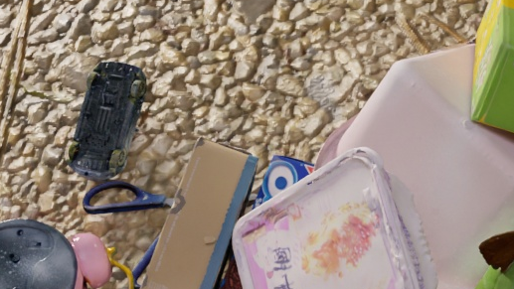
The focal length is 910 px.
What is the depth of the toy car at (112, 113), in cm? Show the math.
Edge pixels: (123, 62), (90, 179)
Physical size: about 11.6 cm
Size in pixels = sqrt((123 - 90)^2 + (179 - 62)^2) = 122 px
Depth = focal length * physical size / size in pixels = 910 * 11.6 / 122 = 86.5 cm
